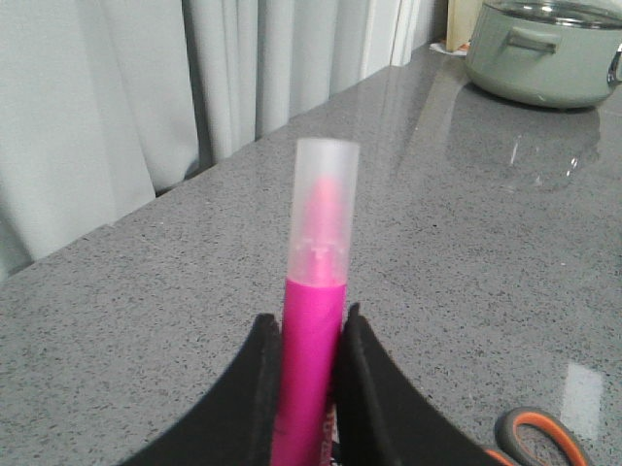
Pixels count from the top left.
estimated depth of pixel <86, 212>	42 cm
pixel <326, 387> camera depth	10 cm
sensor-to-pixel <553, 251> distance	46 cm
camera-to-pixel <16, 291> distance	36 cm
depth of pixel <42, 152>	37 cm
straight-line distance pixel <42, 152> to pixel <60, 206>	5 cm
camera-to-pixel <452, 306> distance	39 cm
